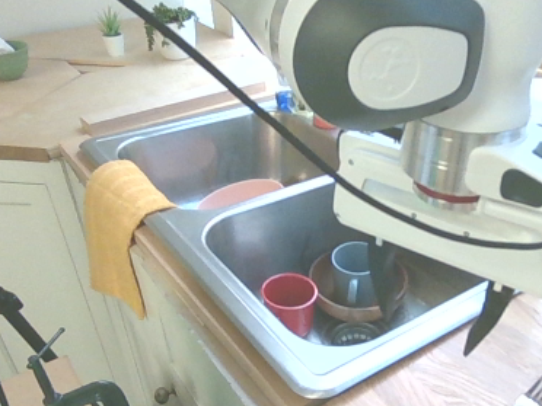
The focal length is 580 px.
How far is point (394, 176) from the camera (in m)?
0.44
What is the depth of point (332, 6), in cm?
28.7
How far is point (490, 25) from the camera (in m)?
0.32
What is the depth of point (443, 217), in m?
0.44
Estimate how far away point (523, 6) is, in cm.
32.1
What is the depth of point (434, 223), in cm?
44.3
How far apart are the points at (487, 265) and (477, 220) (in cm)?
3.7
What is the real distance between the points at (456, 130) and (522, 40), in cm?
6.3
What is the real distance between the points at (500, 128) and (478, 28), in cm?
7.7
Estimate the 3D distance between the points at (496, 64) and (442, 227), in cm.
13.6
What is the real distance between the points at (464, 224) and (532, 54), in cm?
13.0
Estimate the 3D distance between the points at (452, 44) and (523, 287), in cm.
19.6
